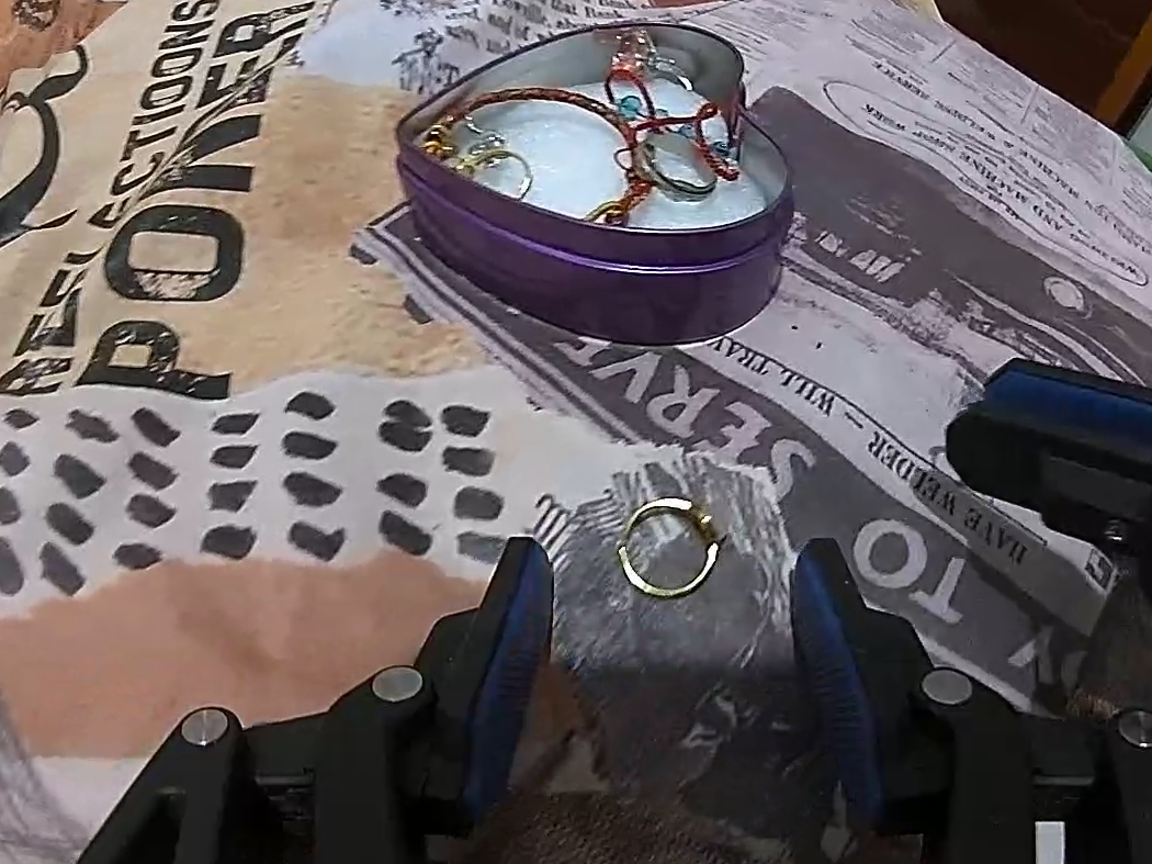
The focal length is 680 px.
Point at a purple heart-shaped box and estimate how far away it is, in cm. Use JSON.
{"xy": [609, 282], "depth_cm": 14.4}
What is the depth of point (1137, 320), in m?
0.17
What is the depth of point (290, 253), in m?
0.16
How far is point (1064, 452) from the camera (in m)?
0.10
